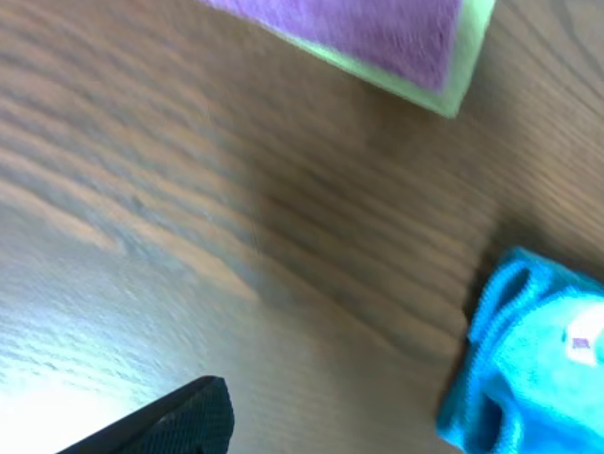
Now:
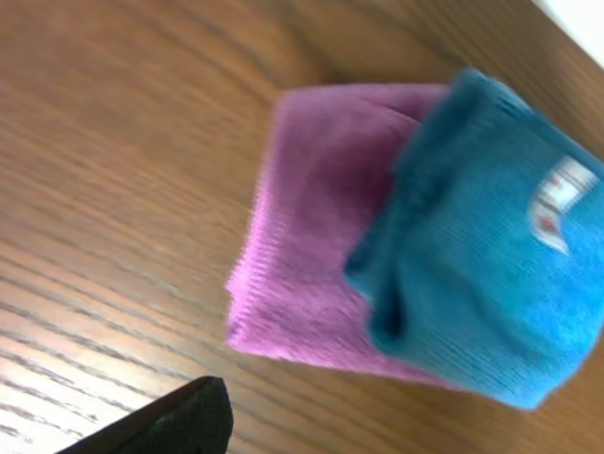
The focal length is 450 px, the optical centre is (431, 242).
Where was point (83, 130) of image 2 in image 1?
out of view
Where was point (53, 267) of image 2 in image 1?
out of view
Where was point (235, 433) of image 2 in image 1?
[115, 145]
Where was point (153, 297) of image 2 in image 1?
out of view
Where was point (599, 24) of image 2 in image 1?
out of view
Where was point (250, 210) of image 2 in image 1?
out of view
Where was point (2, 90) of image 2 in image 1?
out of view
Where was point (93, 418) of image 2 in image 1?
out of view
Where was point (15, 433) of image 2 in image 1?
out of view
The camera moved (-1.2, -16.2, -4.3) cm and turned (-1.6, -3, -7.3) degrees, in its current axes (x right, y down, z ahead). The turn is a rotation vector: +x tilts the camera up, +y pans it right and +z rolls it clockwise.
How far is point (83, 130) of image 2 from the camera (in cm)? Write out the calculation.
In image 1: out of view, so can't triangulate
Estimated depth ~ 20.3 cm
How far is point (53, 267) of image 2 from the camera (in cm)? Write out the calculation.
In image 1: out of view, so can't triangulate
Estimated depth ~ 20.1 cm
